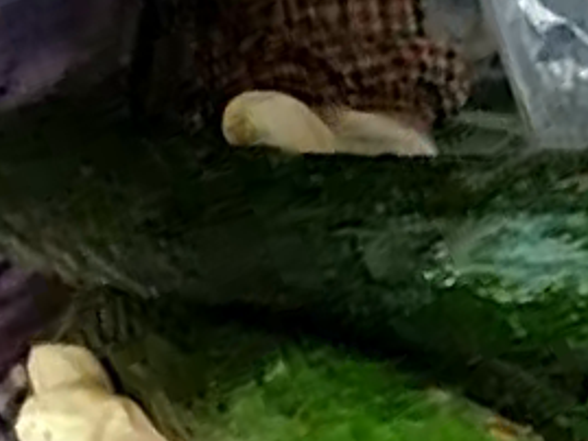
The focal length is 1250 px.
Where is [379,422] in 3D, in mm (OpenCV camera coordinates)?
(14, 33, 203)

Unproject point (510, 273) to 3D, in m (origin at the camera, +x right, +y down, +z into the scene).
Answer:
(0.038, 0.010, 0.219)

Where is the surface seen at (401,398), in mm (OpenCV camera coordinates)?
(18, 29, 206)

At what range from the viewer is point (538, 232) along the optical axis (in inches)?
8.54

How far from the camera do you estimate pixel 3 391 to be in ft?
2.123

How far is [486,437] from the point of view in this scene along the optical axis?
0.621 feet

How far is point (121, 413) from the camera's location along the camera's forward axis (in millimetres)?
284

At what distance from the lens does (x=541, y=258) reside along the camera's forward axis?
0.215m

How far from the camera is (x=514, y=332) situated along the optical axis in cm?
22.6

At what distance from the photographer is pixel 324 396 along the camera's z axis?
0.220 metres

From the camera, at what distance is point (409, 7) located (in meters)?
0.390

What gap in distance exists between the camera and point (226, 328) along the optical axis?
0.268 m
